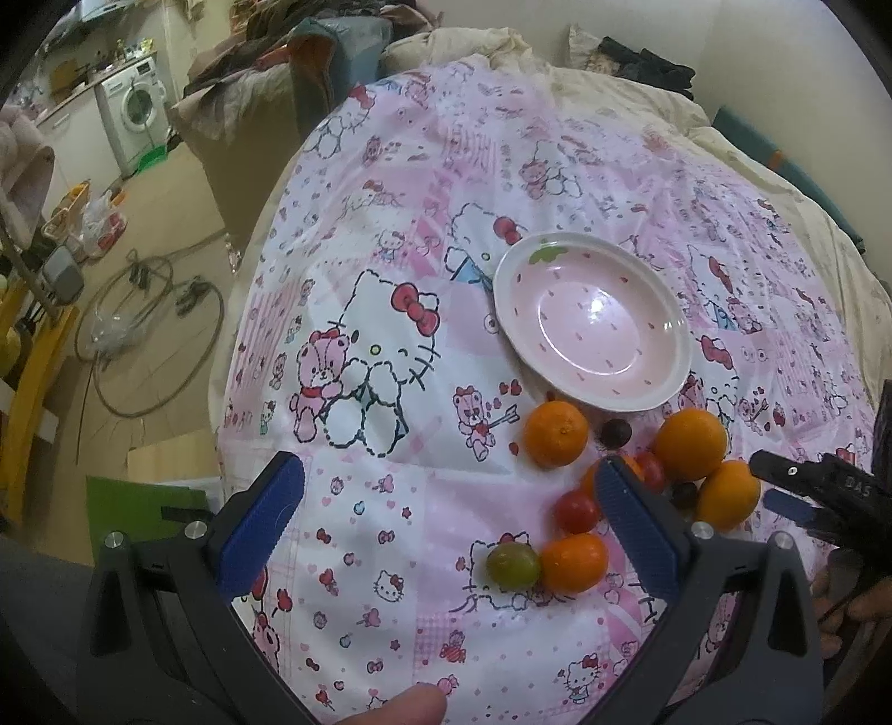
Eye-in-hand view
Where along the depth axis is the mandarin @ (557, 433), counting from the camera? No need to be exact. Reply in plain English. The camera is 21 centimetres from the mandarin @ (557, 433).
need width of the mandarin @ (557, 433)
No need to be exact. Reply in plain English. About 5 centimetres across.
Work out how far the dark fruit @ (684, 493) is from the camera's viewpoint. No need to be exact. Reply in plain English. 21 centimetres from the camera.
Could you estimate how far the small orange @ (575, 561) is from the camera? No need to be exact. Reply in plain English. 16 centimetres from the camera.
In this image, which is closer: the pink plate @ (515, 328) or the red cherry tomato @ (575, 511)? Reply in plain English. The red cherry tomato is closer to the camera.
